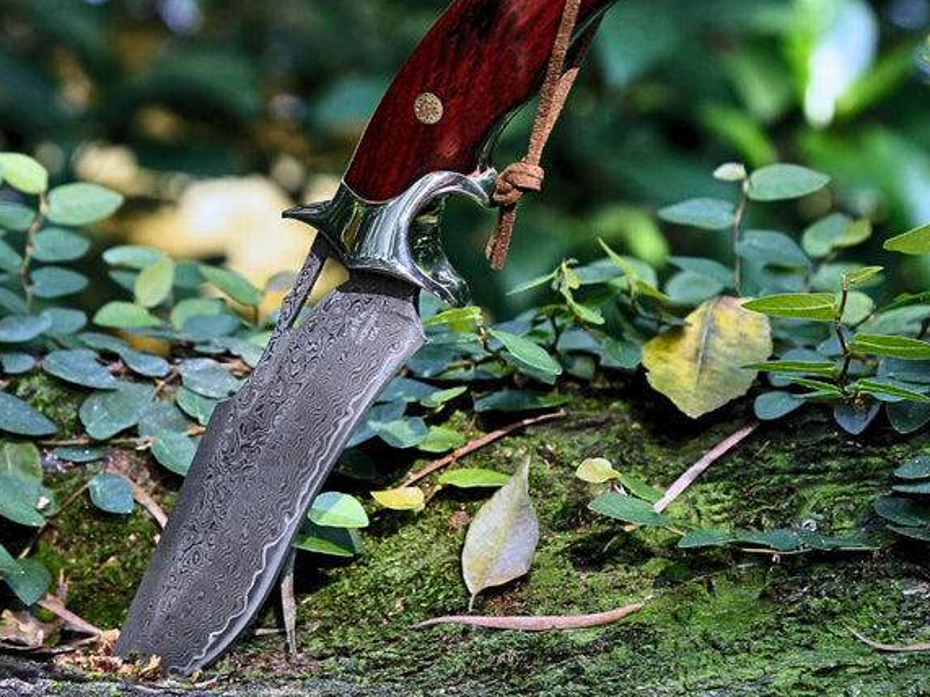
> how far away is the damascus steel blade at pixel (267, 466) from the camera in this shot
432 millimetres.
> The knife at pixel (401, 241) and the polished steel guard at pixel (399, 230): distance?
3 millimetres.
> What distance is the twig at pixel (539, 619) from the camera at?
413 millimetres.
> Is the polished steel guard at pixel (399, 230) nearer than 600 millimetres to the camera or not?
Yes.
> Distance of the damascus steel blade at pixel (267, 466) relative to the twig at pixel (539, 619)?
79 millimetres.
